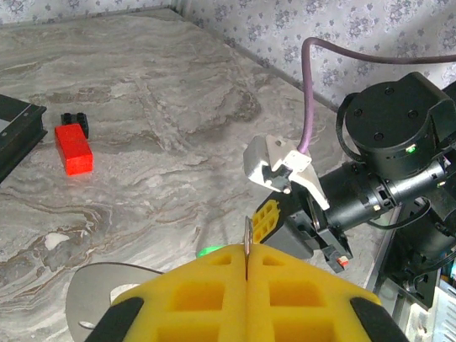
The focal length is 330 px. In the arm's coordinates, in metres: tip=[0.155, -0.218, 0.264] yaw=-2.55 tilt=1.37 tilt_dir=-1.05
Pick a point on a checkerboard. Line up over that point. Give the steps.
Checkerboard: pixel (5, 129)
Going straight down, the gripper lands: below the image
Gap right in the image: about -0.214 m
Gap up in the image: about 0.243 m
Image right, in the arm's axes = (cos(yaw), sin(yaw)) = (cos(-2.55), sin(-2.55)) = (-0.830, -0.558)
Image up, in the arm's axes = (-sin(yaw), cos(yaw)) = (0.558, -0.830)
Move = gap right * image right + gap up * image up = -0.214 * (-0.830, -0.558) + 0.243 * (0.558, -0.830) = (0.313, -0.082) m
New position = tip + move = (0.155, -0.218) + (0.313, -0.082) = (0.468, -0.300) m
Length of the move = sqrt(0.313^2 + (-0.082)^2) = 0.324 m
Lined up already (within 0.02 m)? 0.324 >= 0.02, so no
